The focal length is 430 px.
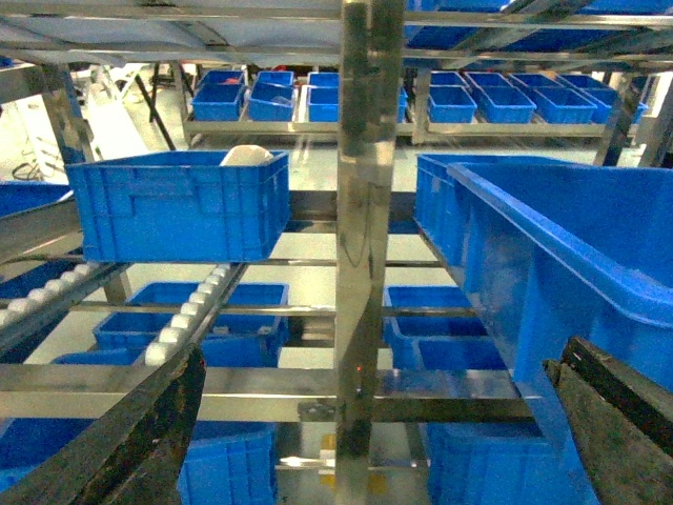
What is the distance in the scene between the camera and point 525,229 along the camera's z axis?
35.1 centimetres

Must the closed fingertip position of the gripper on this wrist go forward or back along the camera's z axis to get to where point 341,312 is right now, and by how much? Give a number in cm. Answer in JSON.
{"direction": "forward", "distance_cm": 25.5}

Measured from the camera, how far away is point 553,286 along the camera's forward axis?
326 mm

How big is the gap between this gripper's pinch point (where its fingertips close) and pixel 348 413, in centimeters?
34.2

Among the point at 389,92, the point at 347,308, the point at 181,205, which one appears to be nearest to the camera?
the point at 389,92

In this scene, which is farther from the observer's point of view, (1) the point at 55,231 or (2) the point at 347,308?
(1) the point at 55,231

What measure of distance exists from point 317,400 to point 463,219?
38.8 centimetres

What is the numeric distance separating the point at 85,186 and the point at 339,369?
21.31 inches

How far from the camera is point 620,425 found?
0.262ft

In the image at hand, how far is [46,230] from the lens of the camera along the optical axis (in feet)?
3.04

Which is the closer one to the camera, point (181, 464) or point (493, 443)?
point (181, 464)

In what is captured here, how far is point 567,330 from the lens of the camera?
30.4cm

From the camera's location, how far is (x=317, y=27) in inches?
21.78

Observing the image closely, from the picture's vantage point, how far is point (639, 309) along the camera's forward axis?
215mm

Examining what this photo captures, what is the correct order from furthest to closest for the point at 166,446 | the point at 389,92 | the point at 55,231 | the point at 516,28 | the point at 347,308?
1. the point at 55,231
2. the point at 516,28
3. the point at 347,308
4. the point at 389,92
5. the point at 166,446

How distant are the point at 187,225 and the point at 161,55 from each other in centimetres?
34.0

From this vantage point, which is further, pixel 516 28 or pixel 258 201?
pixel 258 201

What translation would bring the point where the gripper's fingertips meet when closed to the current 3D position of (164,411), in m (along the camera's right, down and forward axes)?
(-0.043, 0.006, -0.020)

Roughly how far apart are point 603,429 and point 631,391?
0.01 m

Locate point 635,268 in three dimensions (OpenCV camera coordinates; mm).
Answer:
(470, 10, 685)

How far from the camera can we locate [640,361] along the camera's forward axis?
235 millimetres

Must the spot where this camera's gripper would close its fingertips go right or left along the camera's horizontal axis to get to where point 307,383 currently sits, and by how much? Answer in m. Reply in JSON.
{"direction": "left", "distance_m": 0.047}

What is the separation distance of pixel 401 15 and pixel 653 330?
0.23m

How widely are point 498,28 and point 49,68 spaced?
923 millimetres

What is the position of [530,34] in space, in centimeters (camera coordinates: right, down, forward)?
(26.9, -33.4, 61.6)

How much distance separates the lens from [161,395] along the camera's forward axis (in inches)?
3.14

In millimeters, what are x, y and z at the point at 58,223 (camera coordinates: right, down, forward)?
(-656, -89, 966)
